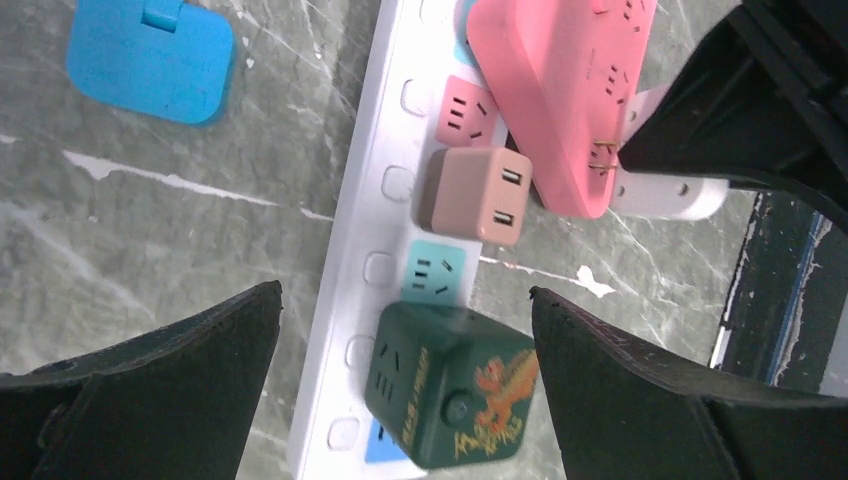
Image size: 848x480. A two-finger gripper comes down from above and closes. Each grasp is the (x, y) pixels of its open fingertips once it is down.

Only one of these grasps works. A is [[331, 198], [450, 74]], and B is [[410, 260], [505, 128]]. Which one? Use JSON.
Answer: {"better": "B", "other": "misses"}

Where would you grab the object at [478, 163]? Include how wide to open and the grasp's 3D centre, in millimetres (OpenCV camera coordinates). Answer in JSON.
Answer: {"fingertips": [[387, 188], [531, 219]], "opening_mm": 79, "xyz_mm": [20, -18, 208]}

